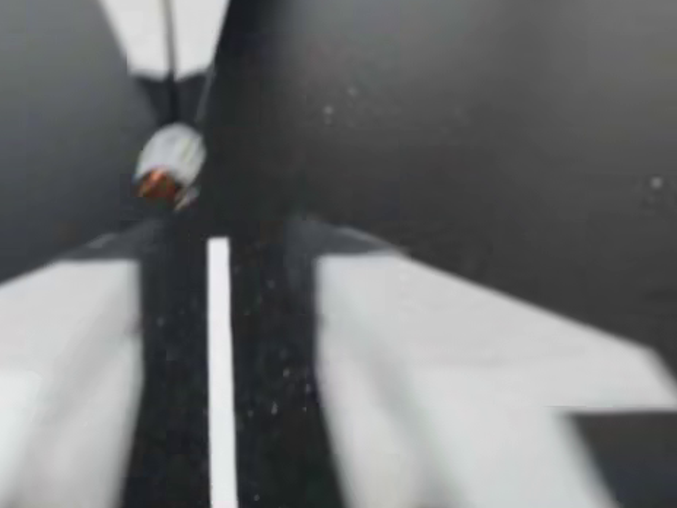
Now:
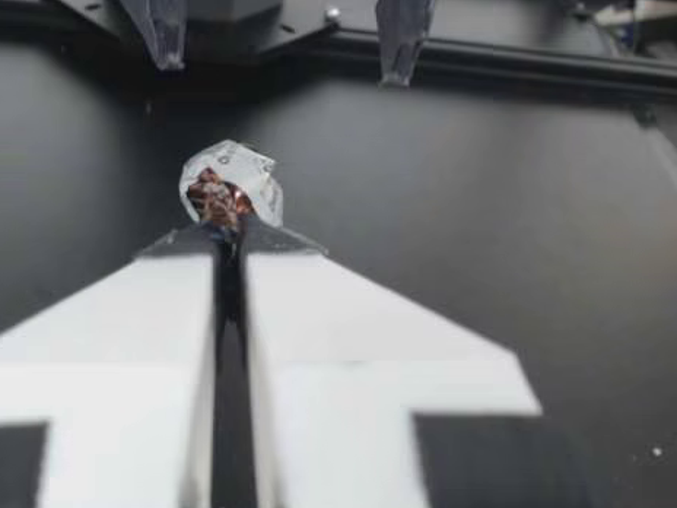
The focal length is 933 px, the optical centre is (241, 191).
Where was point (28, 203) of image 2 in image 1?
[97, 60]
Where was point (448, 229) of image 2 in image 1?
[465, 34]
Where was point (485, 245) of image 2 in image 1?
[498, 43]
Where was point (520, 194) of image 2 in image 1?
out of view
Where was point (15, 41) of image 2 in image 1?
out of view
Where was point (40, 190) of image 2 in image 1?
[105, 48]
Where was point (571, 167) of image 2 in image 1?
out of view
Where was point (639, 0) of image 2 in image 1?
out of view
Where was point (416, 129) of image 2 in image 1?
out of view
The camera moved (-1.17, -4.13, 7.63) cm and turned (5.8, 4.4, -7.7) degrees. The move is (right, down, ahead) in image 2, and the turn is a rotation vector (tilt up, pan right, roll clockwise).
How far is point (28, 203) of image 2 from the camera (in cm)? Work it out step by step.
Match in image 1: (97, 60)
Lens distortion: small
With the camera's turn undone = (97, 60) rotated by (-5.8, -4.4, 7.7) degrees = (37, 131)
Parallax in y = 131 − 203 = -72 px
Pixels from centre = 131 − 191 = -60 px
Depth = (focal length × move down − pixels from centre × move ahead) / parallax = (933 × (-4.13) − (-60) × 7.63) / (-72) = (-3853.29 − (-457.8)) / (-72) = -3395.49 / (-72) = 47.2 cm
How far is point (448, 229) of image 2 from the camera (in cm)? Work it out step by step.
Match in image 1: (465, 34)
Lens distortion: small
With the camera's turn undone = (465, 34) rotated by (-5.8, -4.4, 7.7) degrees = (401, 157)
Parallax in y = 157 − 229 = -72 px
Pixels from centre = 157 − 191 = -34 px
Depth = (focal length × move down − pixels from centre × move ahead) / parallax = (933 × (-4.13) − (-34) × 7.63) / (-72) = (-3853.29 − (-259.42)) / (-72) = -3593.87 / (-72) = 49.9 cm
